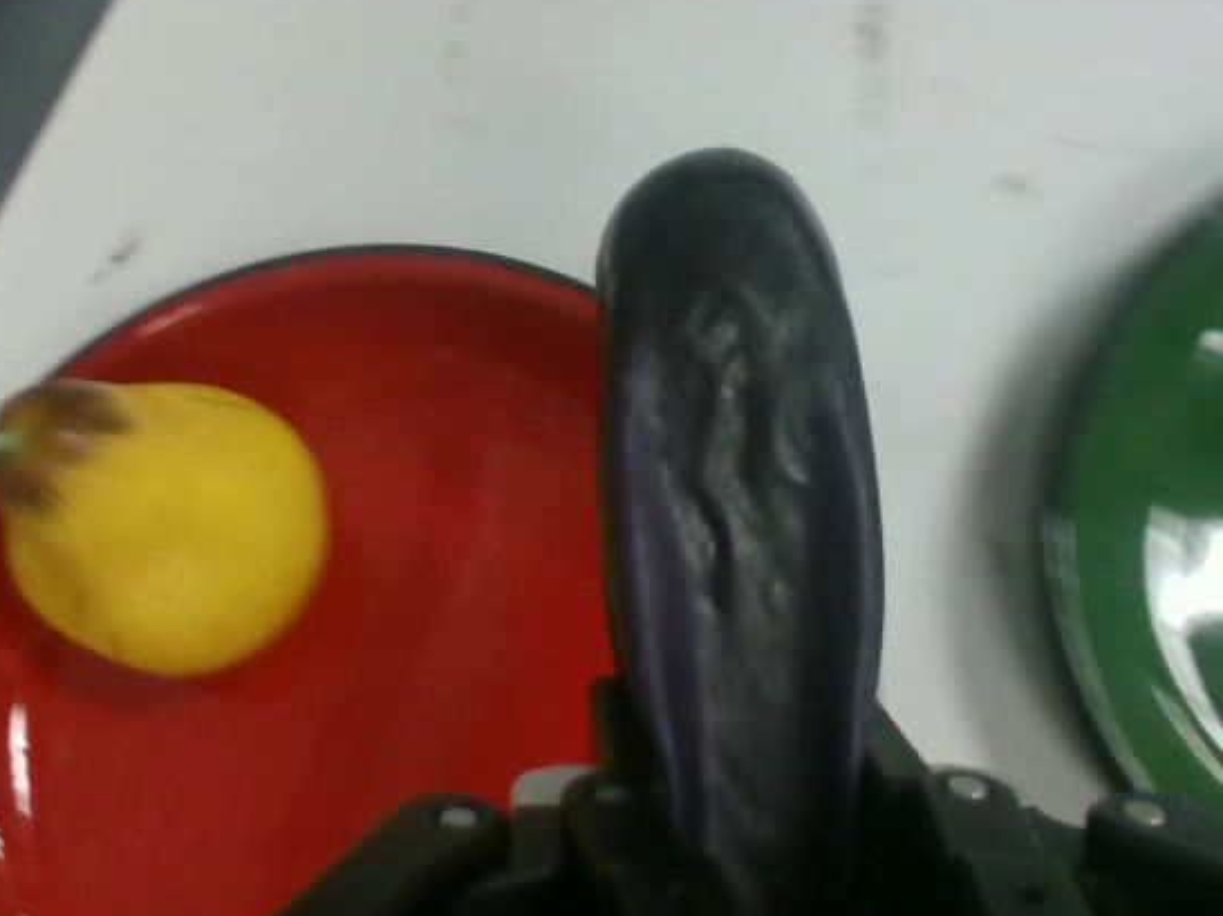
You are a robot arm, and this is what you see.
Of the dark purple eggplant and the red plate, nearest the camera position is the dark purple eggplant.
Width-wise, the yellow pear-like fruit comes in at 8 cm.
